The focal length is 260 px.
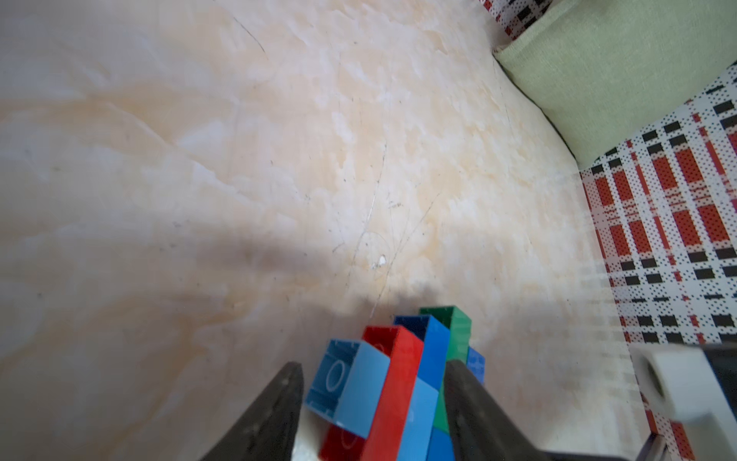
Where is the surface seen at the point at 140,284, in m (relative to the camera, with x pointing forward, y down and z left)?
(0.101, 0.021, 0.090)

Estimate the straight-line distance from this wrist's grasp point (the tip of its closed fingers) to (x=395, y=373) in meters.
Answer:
0.035

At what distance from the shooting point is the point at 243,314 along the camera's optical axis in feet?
0.393

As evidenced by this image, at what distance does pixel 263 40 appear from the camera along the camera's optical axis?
16.2cm

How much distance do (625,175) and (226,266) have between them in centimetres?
81.9

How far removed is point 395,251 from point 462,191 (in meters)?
0.119

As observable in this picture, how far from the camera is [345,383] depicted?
11.5 cm

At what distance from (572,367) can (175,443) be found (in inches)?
16.01

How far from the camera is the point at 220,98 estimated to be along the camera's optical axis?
0.137m

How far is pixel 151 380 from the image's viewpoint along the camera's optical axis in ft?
0.316

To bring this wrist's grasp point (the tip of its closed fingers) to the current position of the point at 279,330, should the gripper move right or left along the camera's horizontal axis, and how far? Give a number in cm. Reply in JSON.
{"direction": "left", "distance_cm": 4.6}

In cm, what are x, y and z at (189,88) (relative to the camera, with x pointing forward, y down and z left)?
(12.9, -6.5, 9.1)

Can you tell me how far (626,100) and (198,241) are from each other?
650 mm

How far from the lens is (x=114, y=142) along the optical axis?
4.18 inches

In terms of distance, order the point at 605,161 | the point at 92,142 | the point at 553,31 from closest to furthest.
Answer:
the point at 92,142
the point at 553,31
the point at 605,161

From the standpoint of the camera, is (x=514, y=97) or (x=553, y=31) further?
(x=514, y=97)

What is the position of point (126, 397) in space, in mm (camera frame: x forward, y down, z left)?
(91, 56, 87)

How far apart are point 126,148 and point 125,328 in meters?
0.068

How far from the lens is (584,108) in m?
0.468

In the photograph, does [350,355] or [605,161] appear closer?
[350,355]

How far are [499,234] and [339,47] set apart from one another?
235 millimetres

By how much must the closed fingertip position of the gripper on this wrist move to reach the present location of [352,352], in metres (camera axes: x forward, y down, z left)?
(0.029, 0.005, 0.010)

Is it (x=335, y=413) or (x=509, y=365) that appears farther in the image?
(x=509, y=365)

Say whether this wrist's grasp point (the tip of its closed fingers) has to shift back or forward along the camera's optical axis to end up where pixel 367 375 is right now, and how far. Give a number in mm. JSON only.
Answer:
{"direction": "forward", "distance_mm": 21}

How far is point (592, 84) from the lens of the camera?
0.422m

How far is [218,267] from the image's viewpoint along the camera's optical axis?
0.388 ft

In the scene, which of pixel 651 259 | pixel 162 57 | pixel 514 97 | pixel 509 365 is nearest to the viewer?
pixel 162 57
